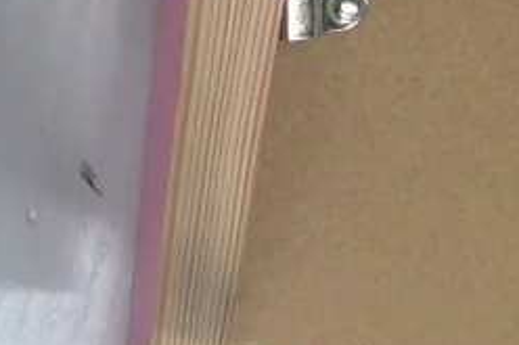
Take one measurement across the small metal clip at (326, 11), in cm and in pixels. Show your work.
True span ≈ 1.5 cm
Opposite edges: (283, 17), (364, 6)
Apparent span = sqrt((364 - 283)^2 + (17 - 6)^2) = 82 px
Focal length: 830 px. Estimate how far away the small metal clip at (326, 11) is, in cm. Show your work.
Depth = focal length * true span / apparent span = 830 * 1.5 / 82 = 15.2 cm
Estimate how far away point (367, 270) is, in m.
0.173
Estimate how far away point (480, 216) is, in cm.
17.2
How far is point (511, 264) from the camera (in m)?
0.180
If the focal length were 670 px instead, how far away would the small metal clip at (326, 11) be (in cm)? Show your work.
Depth = focal length * true span / apparent span = 670 * 1.5 / 82 = 12.3 cm
